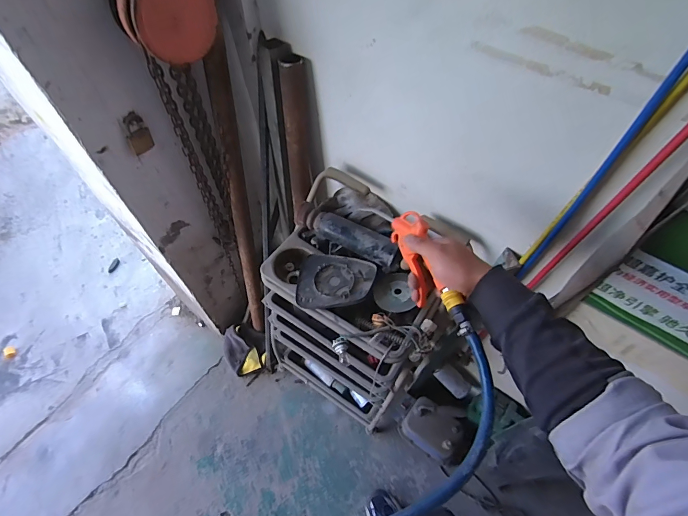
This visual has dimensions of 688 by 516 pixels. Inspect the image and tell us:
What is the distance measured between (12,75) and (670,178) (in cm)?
106.8

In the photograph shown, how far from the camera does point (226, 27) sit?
2.464ft

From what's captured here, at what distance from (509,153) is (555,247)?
0.192 m

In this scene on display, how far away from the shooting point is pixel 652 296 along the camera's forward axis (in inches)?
23.78

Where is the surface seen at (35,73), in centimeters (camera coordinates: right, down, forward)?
(-48.2, -28.8, 58.2)

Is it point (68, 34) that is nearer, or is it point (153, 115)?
point (68, 34)

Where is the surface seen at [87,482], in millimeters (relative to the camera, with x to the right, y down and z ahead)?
(-863, 756, 1256)

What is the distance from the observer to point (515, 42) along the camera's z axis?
484 mm

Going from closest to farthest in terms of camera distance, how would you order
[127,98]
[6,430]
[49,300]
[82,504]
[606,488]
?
[606,488] → [127,98] → [82,504] → [6,430] → [49,300]

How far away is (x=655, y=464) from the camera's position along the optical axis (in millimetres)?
292

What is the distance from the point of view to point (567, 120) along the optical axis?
51.0 centimetres

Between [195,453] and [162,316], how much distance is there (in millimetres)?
576

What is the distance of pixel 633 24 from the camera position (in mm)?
417

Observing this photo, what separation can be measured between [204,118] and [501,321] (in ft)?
2.331

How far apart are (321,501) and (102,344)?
106.3cm

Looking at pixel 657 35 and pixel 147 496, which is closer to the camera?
pixel 657 35

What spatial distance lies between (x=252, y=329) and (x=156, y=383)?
1.387ft

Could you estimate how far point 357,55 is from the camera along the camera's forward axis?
0.647 meters

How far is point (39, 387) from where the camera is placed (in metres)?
1.445

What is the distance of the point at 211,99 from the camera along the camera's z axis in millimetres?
774

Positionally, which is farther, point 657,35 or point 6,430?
point 6,430

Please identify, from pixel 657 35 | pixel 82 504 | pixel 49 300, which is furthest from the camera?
pixel 49 300

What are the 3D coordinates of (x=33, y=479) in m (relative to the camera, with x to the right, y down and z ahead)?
(-1.051, 0.750, 1.263)
